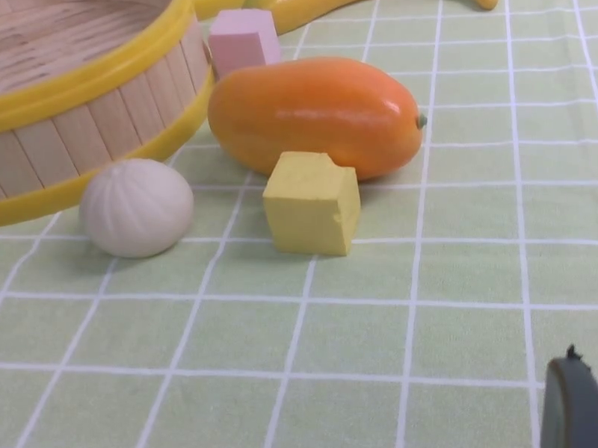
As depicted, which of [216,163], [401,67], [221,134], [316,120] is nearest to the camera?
[316,120]

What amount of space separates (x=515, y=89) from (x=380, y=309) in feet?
0.618

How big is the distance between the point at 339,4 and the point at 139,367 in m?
0.329

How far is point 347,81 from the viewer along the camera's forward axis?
32.6cm

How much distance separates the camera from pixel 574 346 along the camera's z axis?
0.855 feet

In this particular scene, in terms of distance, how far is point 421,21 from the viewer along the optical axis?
1.592ft

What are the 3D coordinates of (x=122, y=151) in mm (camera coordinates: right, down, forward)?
(-95, -39, 386)

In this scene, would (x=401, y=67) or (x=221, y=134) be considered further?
(x=401, y=67)

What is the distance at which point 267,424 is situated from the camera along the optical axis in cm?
26.2

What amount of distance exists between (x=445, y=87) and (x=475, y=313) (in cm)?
18.3

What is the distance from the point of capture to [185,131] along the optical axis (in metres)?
0.415

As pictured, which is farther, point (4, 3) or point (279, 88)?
point (4, 3)

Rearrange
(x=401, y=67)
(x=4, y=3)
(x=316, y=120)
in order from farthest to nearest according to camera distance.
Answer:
(x=4, y=3)
(x=401, y=67)
(x=316, y=120)

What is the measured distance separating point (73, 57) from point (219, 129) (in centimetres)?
14.6

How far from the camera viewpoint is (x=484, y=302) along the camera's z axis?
0.286 m

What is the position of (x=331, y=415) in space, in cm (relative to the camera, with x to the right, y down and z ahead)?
(1.2, 7.4, 26.0)

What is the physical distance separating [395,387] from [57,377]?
0.143 metres

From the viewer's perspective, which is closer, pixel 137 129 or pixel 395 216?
pixel 395 216

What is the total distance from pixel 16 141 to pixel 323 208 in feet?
0.525

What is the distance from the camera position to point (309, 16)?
0.505 m

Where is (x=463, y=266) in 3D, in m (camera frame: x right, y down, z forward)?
(0.075, 0.019, 0.304)

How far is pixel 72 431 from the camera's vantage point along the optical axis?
0.277 meters

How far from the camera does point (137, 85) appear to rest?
0.374 metres
